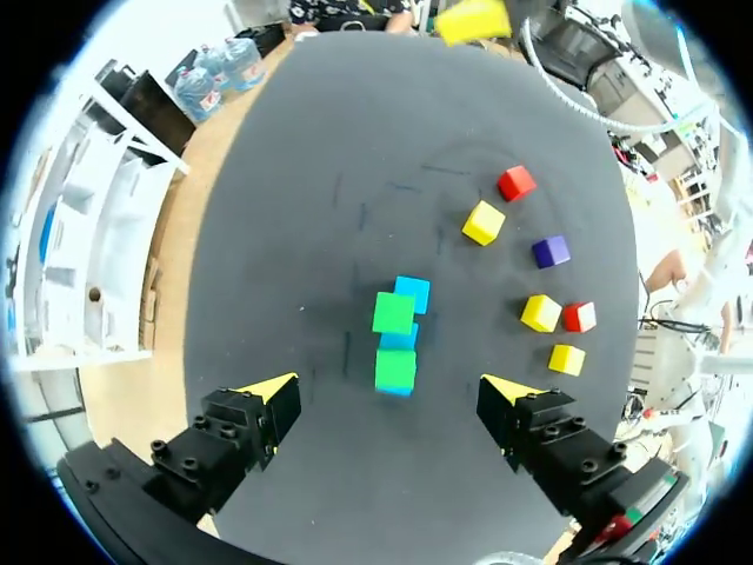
(1) Width of the green cube seen at (393, 311) please.
Solution: ~3.1 cm
(2) which one is more distant the green cube seen at (393, 311) or the purple cube seen at (550, 252)
Solution: the purple cube
(3) Distance of the green cube seen at (393, 311) relative to the end yellow cube seen at (542, 311)?
Solution: ~15.9 cm
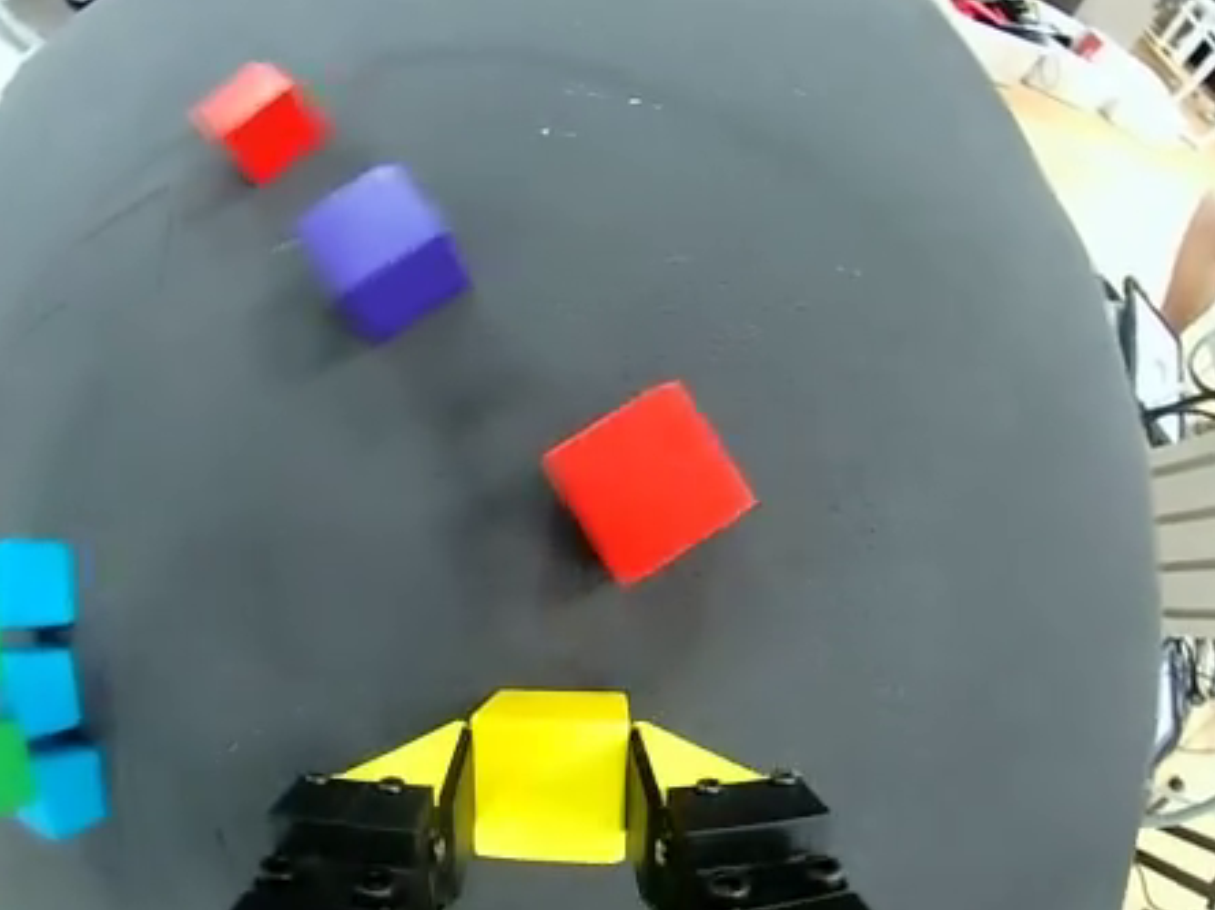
(4) Width of the red cube seen at (651, 485) please.
Solution: ~3.1 cm
(5) Distance of the purple cube seen at (378, 241) relative to the red cube seen at (651, 485)?
Solution: ~8.3 cm
